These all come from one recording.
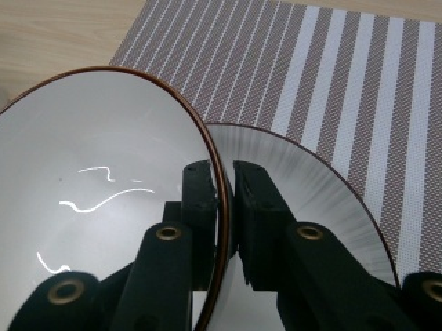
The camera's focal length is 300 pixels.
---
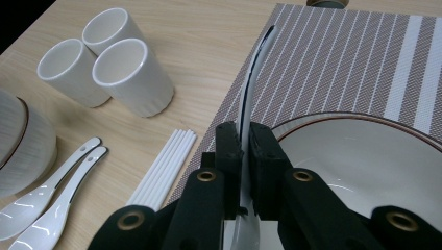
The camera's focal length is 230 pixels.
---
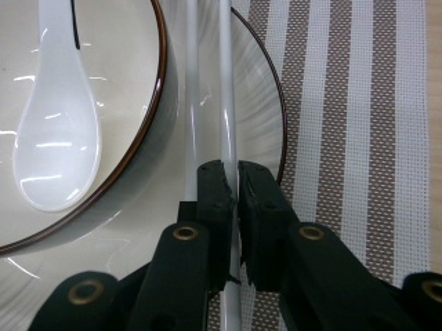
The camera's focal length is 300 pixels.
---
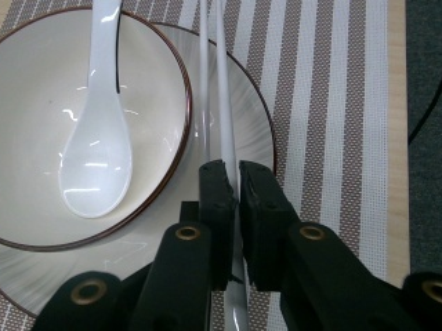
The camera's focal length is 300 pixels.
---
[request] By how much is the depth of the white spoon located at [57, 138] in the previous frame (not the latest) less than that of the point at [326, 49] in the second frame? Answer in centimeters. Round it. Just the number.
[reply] 13
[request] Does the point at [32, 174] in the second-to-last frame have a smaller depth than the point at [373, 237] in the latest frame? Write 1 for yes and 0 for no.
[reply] 1
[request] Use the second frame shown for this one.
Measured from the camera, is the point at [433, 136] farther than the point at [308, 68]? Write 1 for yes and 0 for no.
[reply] 0
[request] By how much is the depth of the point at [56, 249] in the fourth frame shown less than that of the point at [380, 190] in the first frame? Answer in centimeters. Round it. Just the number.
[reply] 9
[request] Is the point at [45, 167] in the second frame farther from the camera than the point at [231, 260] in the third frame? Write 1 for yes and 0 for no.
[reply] 1
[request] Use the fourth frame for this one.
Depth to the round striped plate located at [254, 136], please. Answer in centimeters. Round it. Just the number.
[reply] 17
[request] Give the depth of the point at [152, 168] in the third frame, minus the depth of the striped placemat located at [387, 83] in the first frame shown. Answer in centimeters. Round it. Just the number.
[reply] -13
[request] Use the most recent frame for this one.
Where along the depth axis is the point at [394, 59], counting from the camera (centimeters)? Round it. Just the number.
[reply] 21
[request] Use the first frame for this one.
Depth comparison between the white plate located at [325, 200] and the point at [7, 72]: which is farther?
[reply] point at [7, 72]
